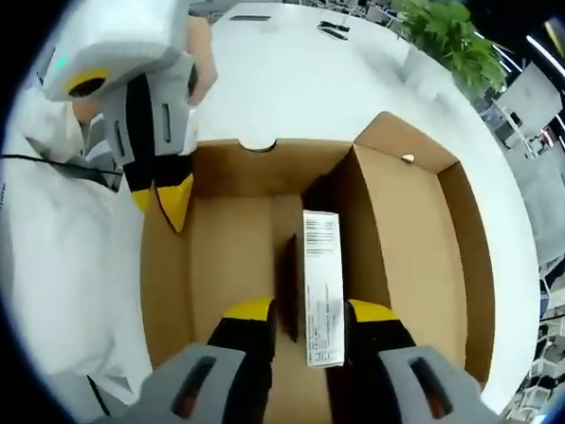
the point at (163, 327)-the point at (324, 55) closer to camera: The point at (163, 327).
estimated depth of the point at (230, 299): 17.6 cm.
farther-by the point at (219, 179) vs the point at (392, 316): 9.9 cm.
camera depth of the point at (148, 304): 9.5 cm.
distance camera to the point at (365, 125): 29.1 cm.
